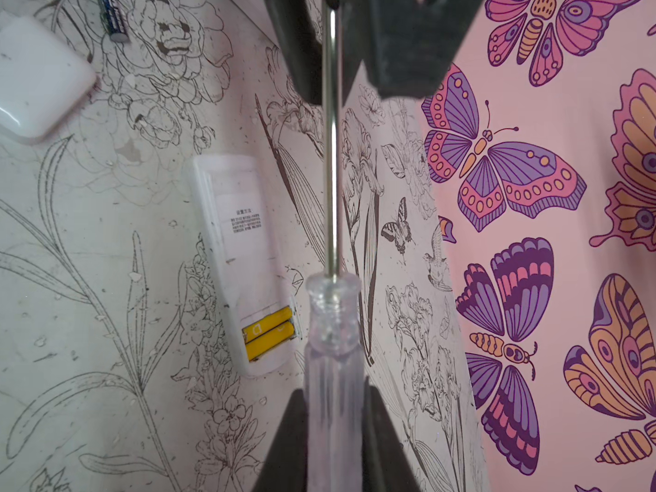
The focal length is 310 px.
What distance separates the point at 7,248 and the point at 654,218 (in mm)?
647

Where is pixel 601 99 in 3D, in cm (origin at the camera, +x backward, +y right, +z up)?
(-42.9, 39.0, 19.7)

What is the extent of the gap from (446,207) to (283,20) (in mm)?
549

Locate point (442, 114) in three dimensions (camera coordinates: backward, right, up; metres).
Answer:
(-0.561, 0.210, 0.228)

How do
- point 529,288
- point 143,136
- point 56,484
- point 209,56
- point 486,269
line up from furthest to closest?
point 486,269, point 529,288, point 209,56, point 143,136, point 56,484

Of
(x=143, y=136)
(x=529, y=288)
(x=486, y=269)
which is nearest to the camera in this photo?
(x=143, y=136)

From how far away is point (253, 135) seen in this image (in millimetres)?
260

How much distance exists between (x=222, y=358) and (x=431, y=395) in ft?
1.081

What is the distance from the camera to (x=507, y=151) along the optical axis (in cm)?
50.7

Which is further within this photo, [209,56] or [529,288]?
[529,288]

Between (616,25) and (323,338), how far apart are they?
599 millimetres

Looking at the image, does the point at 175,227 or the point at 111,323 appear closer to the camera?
the point at 111,323

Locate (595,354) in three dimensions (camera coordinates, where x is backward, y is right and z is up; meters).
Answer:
(-0.475, 0.403, -0.152)

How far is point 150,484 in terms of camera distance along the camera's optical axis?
176mm

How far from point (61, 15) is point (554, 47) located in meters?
0.589

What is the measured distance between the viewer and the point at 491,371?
56.8cm

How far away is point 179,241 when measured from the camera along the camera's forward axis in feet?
0.667

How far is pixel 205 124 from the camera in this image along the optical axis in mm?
227

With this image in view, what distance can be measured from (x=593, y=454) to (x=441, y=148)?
20.31 inches

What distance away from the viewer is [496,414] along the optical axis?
0.573 meters

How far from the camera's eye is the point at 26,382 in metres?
0.144

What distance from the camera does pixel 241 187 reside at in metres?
0.223

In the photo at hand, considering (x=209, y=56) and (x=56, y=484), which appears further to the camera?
(x=209, y=56)
